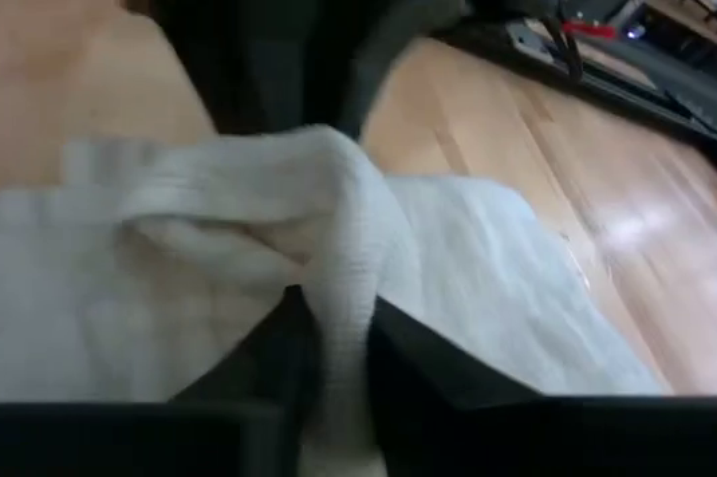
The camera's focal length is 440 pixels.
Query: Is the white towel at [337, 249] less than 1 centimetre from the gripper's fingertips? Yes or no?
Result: no
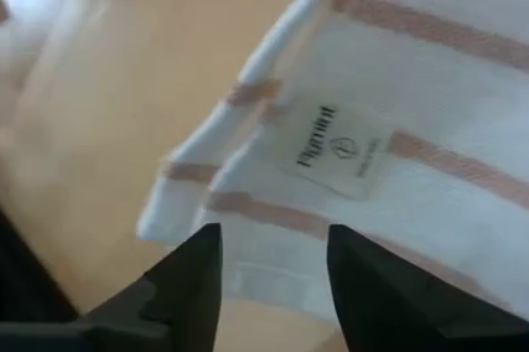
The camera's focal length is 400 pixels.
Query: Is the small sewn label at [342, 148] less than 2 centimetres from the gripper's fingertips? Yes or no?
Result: no
